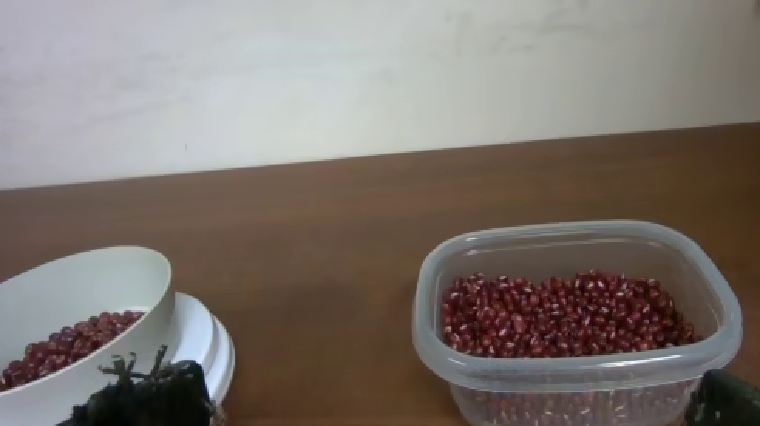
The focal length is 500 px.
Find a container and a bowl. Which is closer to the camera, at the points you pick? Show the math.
Container: pixel (603, 394), depth ≈ 23.4 cm
Bowl: pixel (115, 278), depth ≈ 32.3 cm
Compare the depths: 23.4 < 32.3
Answer: container
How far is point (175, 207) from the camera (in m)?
0.562
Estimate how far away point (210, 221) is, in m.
0.525
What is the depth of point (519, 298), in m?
0.300
